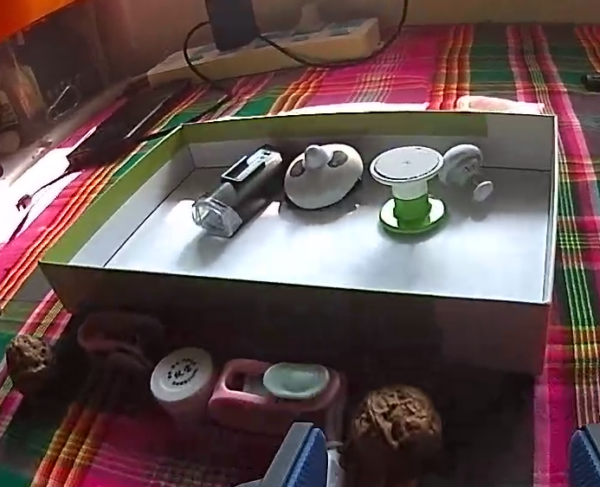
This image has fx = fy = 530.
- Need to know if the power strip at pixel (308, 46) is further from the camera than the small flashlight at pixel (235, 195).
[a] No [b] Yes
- [b] Yes
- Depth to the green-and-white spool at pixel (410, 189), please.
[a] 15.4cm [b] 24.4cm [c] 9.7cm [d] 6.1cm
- [b] 24.4cm
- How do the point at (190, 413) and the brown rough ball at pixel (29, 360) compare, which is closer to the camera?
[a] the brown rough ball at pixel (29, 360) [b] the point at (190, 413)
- [b] the point at (190, 413)
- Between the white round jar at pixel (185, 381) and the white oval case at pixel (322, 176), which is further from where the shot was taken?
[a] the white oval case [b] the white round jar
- [a] the white oval case
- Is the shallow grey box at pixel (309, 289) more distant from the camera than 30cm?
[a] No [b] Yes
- [a] No
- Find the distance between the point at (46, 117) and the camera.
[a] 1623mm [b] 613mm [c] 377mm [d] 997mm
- [b] 613mm
